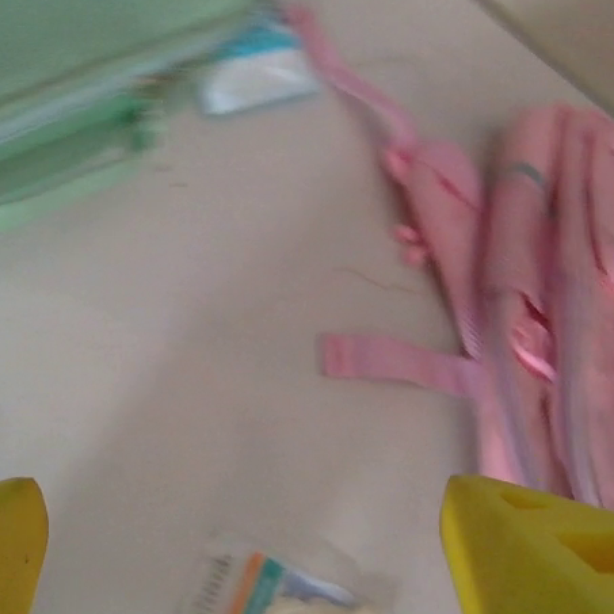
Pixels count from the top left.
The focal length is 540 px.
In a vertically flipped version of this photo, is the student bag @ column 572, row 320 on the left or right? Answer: Right.
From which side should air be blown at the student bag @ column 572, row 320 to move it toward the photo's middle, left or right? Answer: Right.
